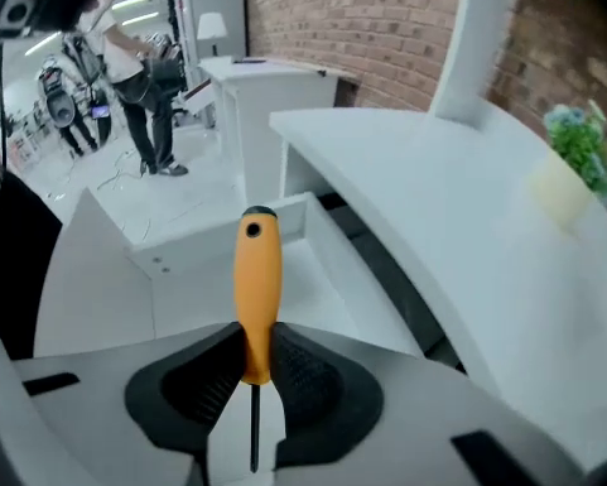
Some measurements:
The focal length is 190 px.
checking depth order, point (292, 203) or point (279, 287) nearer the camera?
point (279, 287)
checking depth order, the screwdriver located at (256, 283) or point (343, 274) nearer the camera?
the screwdriver located at (256, 283)
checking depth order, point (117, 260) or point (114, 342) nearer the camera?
point (114, 342)
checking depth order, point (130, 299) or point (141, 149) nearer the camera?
point (130, 299)
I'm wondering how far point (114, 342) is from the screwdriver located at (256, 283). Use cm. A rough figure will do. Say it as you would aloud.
twenty centimetres
